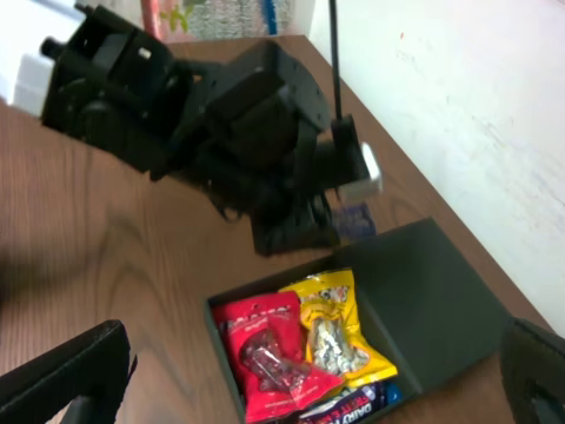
Prompt: Splitting the image with a vertical line between the lid and the yellow packet at (339, 351), is the yellow packet at (339, 351) in the right or left part?
Response: Left

Prompt: Suppose I mirror this picture across its horizontal axis. Would the lid then appear on the left or right?
Response: Right

